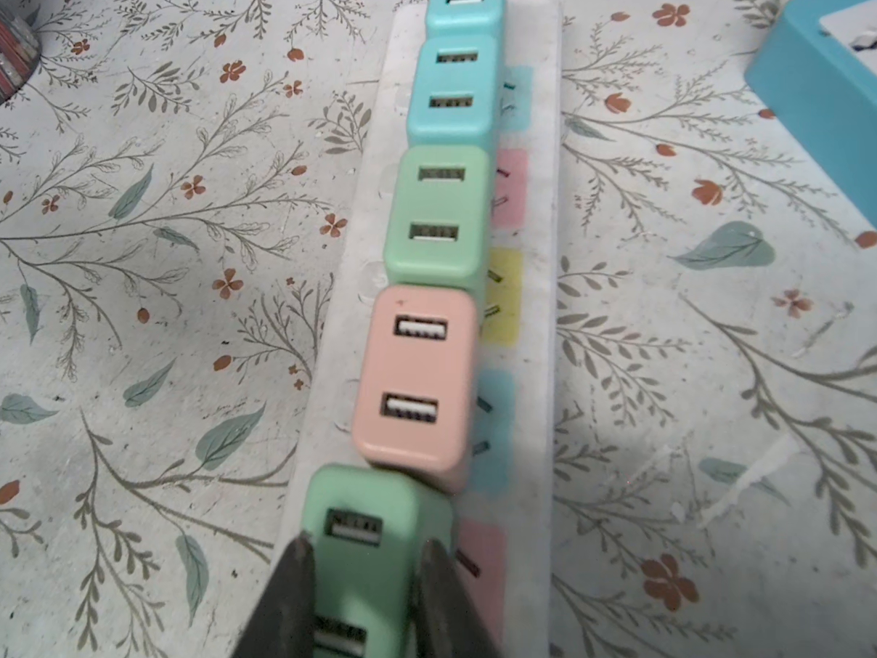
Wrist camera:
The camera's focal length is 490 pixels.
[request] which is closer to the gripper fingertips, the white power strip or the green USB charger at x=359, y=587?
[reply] green USB charger
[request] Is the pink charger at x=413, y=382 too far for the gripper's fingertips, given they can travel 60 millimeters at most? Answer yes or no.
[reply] No.
